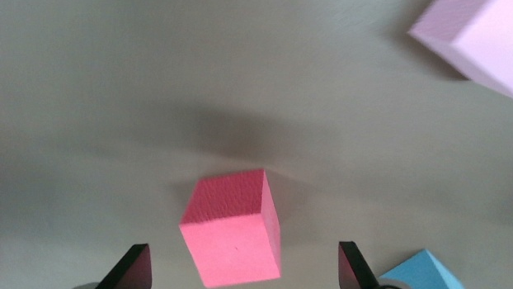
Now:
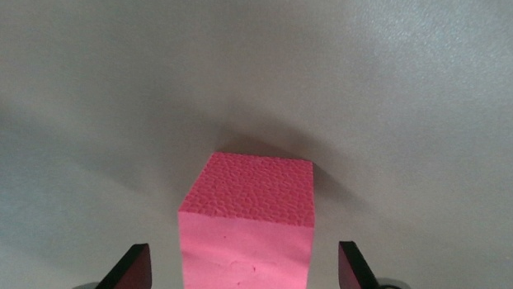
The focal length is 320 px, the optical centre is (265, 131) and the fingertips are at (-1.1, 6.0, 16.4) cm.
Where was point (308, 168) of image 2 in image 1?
[260, 175]
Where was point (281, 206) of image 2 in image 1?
[241, 205]
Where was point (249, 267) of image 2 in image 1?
[233, 249]
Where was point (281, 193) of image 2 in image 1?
[242, 197]
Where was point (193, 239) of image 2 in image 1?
[193, 239]
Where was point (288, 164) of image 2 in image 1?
[247, 175]
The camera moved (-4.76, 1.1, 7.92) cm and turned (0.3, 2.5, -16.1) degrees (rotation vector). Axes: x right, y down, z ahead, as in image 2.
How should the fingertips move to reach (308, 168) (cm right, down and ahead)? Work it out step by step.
In image 1: (260, 175)
Lens distortion: small
Corrected for the turn = (260, 175) rotated by (-0.3, -2.5, 16.1) degrees = (234, 172)
Disparity in x = 234 - 308 = -74 px
Pixels from centre = 234 - 265 = -31 px
Depth = (focal length × move right - pixels from centre × move ahead) / disparity = (320 × (-4.76) - (-31) × 7.92) / (-74) = (-1523.2 - (-245.52)) / (-74) = -1277.68 / (-74) = 17.3 cm
Right of the camera = (x - centre x) × depth / focal length = (308 - 265) × 17.3 / 320 = 2.3 cm
Down from the camera = (y - centre y) × depth / focal length = (168 - 131) × 17.3 / 320 = 2.0 cm
Offset = (right, down, depth) - fingertips = (2.3, 2.0, 17.3) - (-1.1, 6.0, 16.4) = (3.4, -4.0, 0.9) cm
Between the fingers? no
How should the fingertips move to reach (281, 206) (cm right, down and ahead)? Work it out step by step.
In image 1: (241, 205)
Lens distortion: small
Corrected for the turn = (241, 205) rotated by (-0.3, -2.5, 16.1) degrees = (207, 196)
Disparity in x = 207 - 281 = -74 px
Pixels from centre = 207 - 265 = -58 px
Depth = (focal length × move right - pixels from centre × move ahead) / disparity = (320 × (-4.76) - (-58) × 7.92) / (-74) = (-1523.2 - (-459.36)) / (-74) = -1063.84 / (-74) = 14.4 cm
Right of the camera = (x - centre x) × depth / focal length = (281 - 265) × 14.4 / 320 = 0.7 cm
Down from the camera = (y - centre y) × depth / focal length = (206 - 131) × 14.4 / 320 = 3.4 cm
Offset = (right, down, depth) - fingertips = (0.7, 3.4, 14.4) - (-1.1, 6.0, 16.4) = (1.8, -2.6, -2.0) cm
Between the fingers? no
